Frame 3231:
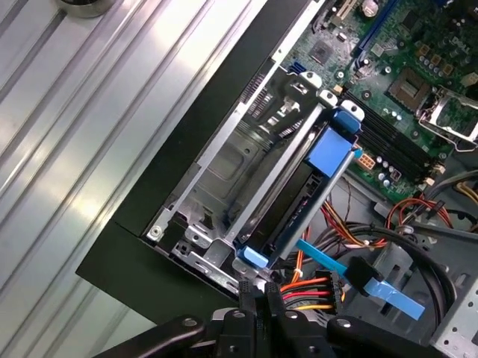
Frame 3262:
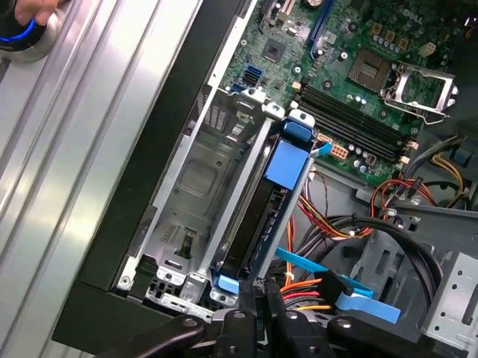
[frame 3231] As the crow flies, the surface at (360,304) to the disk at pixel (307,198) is 0.203 metres.
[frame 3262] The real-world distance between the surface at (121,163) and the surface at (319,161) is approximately 0.226 metres.
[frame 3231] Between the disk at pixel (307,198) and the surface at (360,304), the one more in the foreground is the disk at pixel (307,198).
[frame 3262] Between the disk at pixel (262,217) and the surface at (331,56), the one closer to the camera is the disk at pixel (262,217).
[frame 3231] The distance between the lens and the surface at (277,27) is 0.171 metres.
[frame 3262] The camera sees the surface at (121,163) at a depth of 0.330 metres.
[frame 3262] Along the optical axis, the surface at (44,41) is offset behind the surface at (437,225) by 0.043 metres.
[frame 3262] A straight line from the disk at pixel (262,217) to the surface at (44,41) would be 0.305 metres long.
